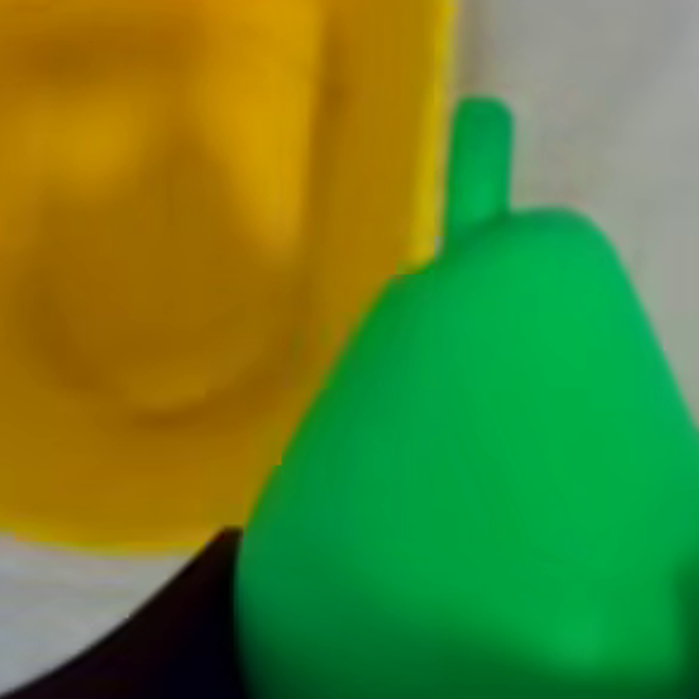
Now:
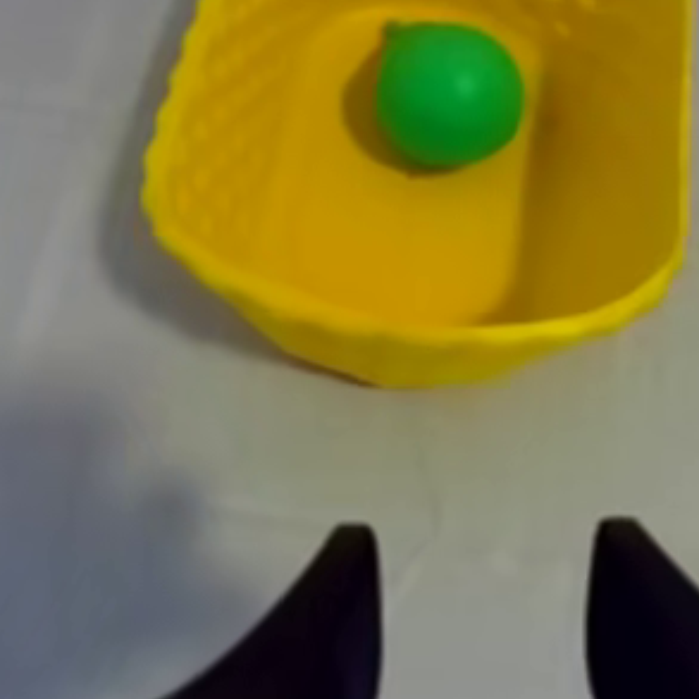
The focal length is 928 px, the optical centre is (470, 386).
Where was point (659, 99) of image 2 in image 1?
[418, 149]
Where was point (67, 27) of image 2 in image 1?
out of view
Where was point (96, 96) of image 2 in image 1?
out of view
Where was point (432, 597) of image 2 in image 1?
hidden
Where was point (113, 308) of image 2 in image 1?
out of view
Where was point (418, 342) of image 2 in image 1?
[114, 559]
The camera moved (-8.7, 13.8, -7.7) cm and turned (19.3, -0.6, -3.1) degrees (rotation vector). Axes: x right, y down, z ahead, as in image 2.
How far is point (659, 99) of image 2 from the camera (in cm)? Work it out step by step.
Same point in image 1: (418, 149)
Lens distortion: too large to triangulate
Depth by eye ≈ 35.5 cm
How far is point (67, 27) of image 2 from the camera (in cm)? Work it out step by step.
Same point in image 1: out of view, so can't triangulate
Depth by eye ≈ 43.3 cm
